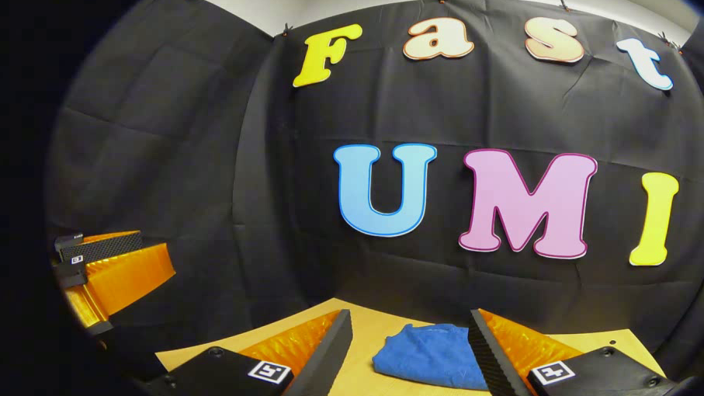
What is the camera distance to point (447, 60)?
1.916 ft

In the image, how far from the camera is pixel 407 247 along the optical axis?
26.99 inches

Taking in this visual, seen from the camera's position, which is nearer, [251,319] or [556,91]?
[556,91]

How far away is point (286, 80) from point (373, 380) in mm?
1134

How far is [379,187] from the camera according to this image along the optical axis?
71.3cm

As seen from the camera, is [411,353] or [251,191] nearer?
[411,353]

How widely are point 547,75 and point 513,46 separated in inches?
5.70

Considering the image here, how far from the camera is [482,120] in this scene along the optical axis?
54.7 cm

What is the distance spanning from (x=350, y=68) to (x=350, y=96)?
0.12 m

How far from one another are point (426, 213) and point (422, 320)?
1.338 ft

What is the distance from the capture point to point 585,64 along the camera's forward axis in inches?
14.10

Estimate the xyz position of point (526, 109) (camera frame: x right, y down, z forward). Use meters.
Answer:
(0.425, -0.263, 0.478)

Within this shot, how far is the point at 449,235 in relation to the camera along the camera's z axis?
0.61 metres

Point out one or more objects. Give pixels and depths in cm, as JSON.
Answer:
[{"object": "blue garment", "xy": [426, 356], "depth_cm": 47.8}]

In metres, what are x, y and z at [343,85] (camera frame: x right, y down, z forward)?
(-0.047, -0.422, 0.759)

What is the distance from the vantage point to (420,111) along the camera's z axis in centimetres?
63.6

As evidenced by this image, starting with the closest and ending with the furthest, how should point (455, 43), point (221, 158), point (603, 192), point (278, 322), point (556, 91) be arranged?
point (603, 192) < point (556, 91) < point (455, 43) < point (278, 322) < point (221, 158)

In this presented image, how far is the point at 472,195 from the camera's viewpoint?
572 millimetres
